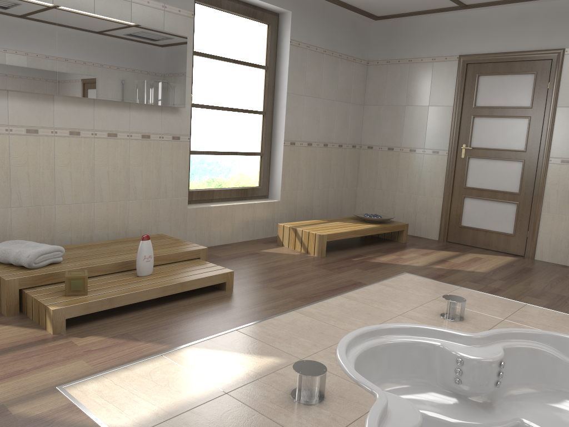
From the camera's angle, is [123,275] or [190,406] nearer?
[190,406]

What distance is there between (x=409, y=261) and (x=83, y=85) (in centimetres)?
323

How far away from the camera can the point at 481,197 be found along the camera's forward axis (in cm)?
551

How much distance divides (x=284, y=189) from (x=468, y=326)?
9.35 feet

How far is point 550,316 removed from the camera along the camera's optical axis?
3.40m

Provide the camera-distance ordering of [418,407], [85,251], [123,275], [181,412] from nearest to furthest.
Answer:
[181,412]
[418,407]
[123,275]
[85,251]

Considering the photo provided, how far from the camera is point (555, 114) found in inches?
195

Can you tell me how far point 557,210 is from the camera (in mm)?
5001

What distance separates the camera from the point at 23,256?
2.99 meters

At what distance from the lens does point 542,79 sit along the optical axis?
501cm

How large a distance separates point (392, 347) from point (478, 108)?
3534 millimetres

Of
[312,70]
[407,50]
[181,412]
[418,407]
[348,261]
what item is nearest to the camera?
[181,412]

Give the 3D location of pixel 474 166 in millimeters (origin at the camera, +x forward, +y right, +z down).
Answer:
(5559, 2141, -530)

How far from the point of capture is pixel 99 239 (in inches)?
156

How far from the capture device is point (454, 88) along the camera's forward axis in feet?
18.4

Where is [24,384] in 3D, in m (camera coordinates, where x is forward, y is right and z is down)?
(2.10, -1.11, 0.73)

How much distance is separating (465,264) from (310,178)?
2017mm

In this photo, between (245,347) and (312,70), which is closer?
(245,347)

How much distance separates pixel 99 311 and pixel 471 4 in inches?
186

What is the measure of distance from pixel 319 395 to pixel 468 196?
161 inches

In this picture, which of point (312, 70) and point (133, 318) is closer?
point (133, 318)

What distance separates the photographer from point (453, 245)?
5642 mm

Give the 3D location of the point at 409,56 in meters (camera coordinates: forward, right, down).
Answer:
(5.95, 1.51, -1.90)
